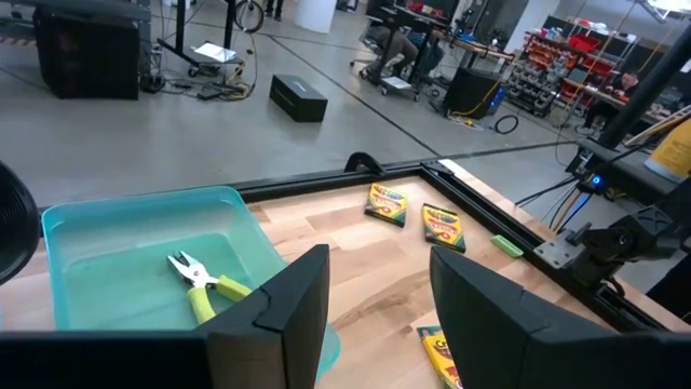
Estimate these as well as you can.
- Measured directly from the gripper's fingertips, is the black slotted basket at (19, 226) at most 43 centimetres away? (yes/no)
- Yes
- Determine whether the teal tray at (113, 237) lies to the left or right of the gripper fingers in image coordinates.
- Left
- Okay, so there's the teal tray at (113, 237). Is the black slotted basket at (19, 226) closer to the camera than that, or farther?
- Closer
